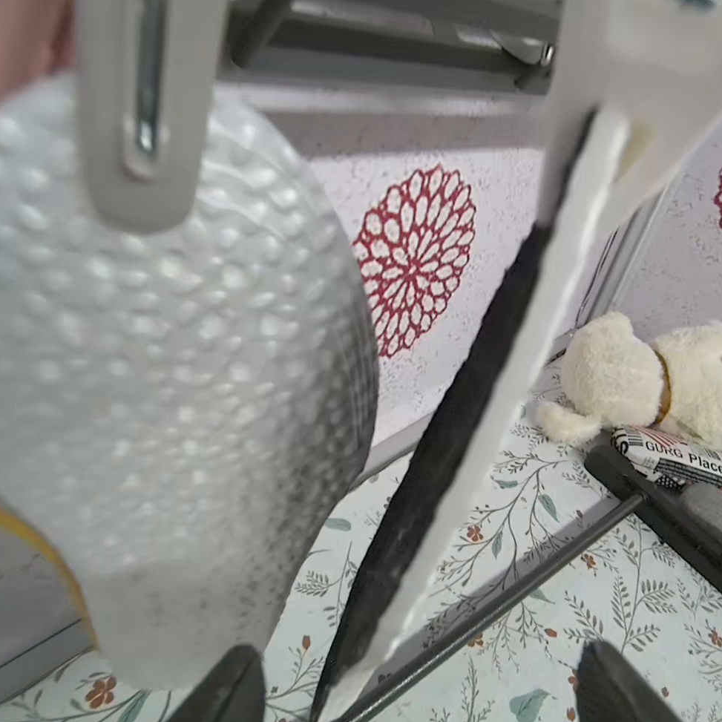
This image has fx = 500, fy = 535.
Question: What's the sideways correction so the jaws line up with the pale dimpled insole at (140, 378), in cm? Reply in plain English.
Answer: Taken left-right from the claw, the pale dimpled insole at (140, 378) is located 4.8 cm left.

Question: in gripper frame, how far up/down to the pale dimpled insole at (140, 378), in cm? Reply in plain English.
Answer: The up/down offset of the pale dimpled insole at (140, 378) from the tool axis, in the gripper's frame, is 5.2 cm up.

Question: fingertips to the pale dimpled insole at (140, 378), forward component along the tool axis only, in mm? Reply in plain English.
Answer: Along the tool axis, the pale dimpled insole at (140, 378) sits beyond the tool tip by 12 mm.

